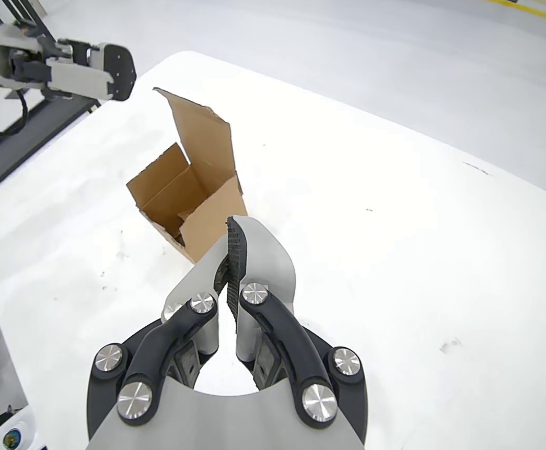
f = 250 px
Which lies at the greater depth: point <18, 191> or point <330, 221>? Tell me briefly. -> Point <18, 191>, by depth.
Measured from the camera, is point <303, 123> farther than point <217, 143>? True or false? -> True
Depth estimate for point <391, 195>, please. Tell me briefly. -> I'd say 13.2 inches.
